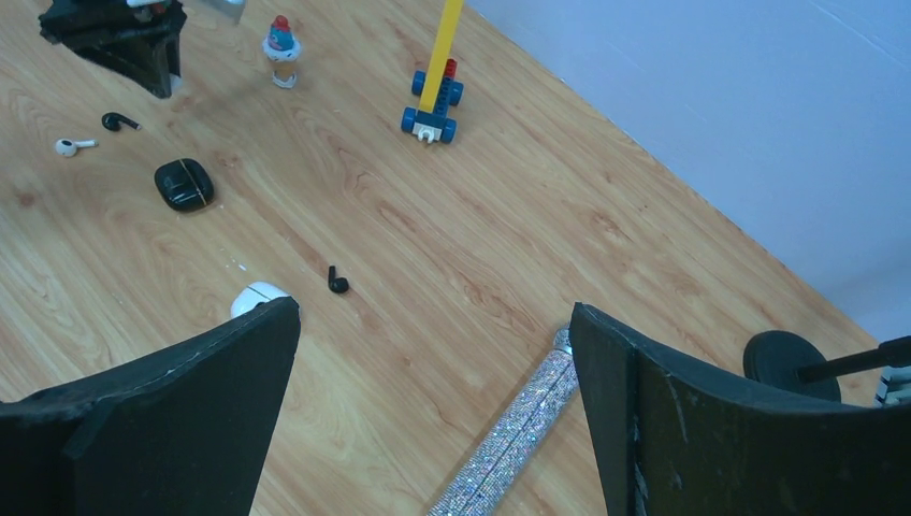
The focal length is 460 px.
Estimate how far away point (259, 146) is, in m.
0.492
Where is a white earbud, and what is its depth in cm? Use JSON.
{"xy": [64, 145], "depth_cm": 43.5}
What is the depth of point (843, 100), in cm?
45.2
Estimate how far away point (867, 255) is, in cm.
51.9
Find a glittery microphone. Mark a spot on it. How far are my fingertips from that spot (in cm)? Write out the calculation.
Where the fingertips would meet: at (432, 311), depth ~ 14.9 cm
Glittery microphone: at (482, 483), depth ~ 36.0 cm
Ahead = object depth - fingertip depth = 36.0 - 14.9 = 21.1 cm
Right of the fingertips ~ 3.1 cm
Down from the fingertips ~ 16.1 cm
Distance = sqrt(ahead**2 + right**2 + down**2) = sqrt(21.1**2 + 3.1**2 + 16.1**2) = 26.7 cm
